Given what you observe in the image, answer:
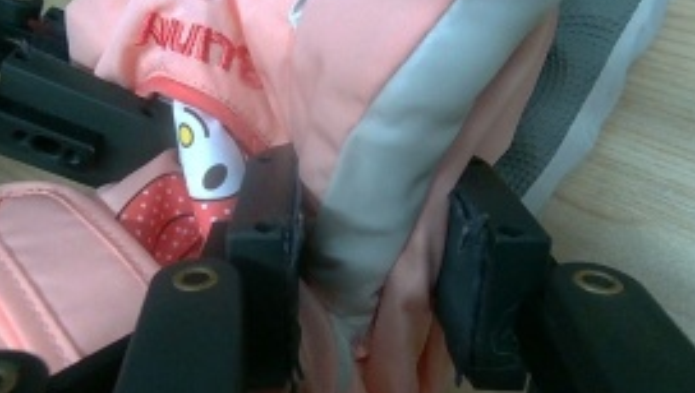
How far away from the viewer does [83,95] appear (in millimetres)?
99

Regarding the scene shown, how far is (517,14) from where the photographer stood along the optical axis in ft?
0.234

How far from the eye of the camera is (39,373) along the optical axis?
0.173 ft

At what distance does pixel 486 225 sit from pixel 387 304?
0.93 inches

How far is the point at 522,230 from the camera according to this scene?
0.075 m

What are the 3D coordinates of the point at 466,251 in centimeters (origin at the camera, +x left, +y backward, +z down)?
(-1.7, -8.2, 0.8)

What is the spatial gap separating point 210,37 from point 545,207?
92 mm

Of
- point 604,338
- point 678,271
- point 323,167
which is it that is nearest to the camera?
point 604,338

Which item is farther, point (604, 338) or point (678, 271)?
point (678, 271)

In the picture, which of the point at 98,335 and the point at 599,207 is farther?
the point at 599,207

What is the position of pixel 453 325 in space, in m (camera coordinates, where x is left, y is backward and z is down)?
(-0.016, -0.086, 0.019)

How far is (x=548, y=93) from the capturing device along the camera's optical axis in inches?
4.84

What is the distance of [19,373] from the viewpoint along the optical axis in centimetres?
5.2

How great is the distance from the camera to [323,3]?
80 mm

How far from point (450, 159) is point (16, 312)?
66mm

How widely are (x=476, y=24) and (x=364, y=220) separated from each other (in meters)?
0.032

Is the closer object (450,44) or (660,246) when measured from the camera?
(450,44)

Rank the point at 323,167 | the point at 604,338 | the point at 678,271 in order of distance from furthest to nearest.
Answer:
the point at 678,271 → the point at 323,167 → the point at 604,338

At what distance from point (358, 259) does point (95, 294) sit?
0.039m

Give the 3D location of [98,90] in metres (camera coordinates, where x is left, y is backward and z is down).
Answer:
(0.044, -0.094, -0.019)

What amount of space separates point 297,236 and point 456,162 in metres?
0.027

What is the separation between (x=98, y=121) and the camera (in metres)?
0.094

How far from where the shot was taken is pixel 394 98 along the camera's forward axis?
0.074 metres
